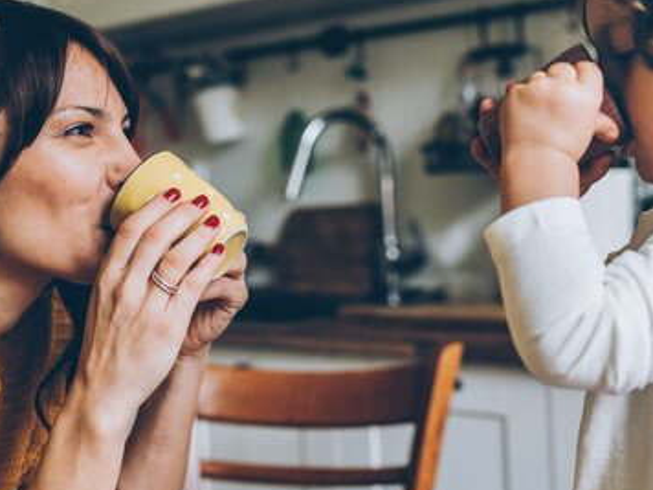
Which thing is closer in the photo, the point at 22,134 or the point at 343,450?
the point at 22,134

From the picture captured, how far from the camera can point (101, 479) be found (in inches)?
33.0

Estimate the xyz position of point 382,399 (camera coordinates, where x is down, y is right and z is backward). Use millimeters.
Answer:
(192, 70, -1444)

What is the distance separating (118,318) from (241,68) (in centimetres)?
228

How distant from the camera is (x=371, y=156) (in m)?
2.81

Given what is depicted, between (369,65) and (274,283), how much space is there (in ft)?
1.91

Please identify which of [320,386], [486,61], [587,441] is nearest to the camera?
[587,441]

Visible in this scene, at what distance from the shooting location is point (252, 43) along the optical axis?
10.2ft

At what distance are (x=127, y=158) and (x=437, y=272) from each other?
1702 mm

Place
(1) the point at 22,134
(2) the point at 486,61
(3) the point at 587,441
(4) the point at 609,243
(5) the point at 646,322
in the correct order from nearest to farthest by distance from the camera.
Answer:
(5) the point at 646,322
(3) the point at 587,441
(1) the point at 22,134
(4) the point at 609,243
(2) the point at 486,61

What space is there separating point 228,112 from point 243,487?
3.63ft

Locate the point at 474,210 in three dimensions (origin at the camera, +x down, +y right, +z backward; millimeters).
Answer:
(-78, 330, -2601)

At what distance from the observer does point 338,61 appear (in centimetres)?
288

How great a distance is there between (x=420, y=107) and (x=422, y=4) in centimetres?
23

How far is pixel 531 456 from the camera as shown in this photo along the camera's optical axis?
1891mm

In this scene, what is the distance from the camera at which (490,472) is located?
6.41ft

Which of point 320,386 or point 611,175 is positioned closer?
point 320,386

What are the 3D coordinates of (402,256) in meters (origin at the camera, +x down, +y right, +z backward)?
(0.02, 0.17, -2.62)

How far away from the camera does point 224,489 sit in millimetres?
2395

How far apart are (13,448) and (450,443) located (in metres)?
1.06

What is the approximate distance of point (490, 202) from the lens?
2.57 m

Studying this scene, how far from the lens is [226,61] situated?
3096 millimetres

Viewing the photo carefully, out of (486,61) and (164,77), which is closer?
(486,61)
